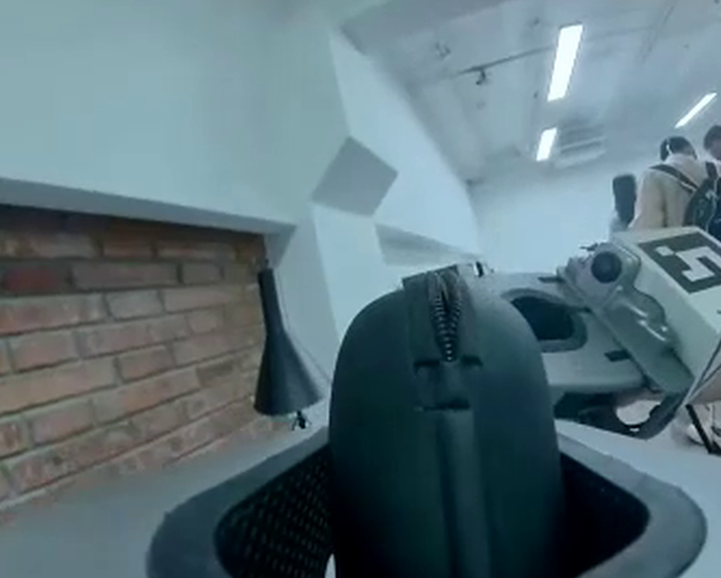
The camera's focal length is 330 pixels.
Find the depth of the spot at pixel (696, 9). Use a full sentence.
The distance from the camera to the spot at pixel (696, 9) is 143.8 cm.
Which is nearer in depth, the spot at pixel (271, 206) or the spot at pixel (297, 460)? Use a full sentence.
Comparing the spot at pixel (271, 206) with the spot at pixel (297, 460), the nearer to the camera is the spot at pixel (297, 460).
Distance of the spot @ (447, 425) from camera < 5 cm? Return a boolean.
False
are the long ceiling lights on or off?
the ceiling lights are on.
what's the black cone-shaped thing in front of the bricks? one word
lamp
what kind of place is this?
it's a bright indoor room with white walls and a section of exposed brick.
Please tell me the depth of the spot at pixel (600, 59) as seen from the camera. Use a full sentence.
The camera's distance to the spot at pixel (600, 59) comes out to 239.1 cm.
